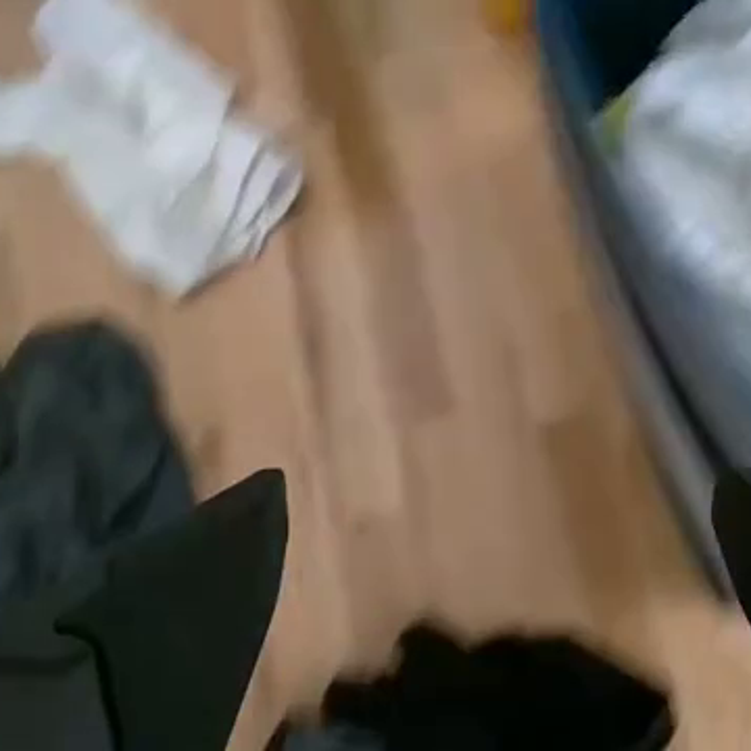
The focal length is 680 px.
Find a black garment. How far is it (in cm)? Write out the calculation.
Pixel: (516, 695)
Endpoints: (330, 689), (651, 689)
Apparent size = 651 - 330 = 321 px
Physical size ≈ 16.8 cm
Distance = focal length * physical size / apparent size = 680 * 16.8 / 321 = 35.6 cm
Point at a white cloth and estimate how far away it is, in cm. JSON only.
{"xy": [182, 184], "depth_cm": 44.4}
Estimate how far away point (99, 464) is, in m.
0.38
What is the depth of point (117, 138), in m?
0.45
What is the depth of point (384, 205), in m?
0.46
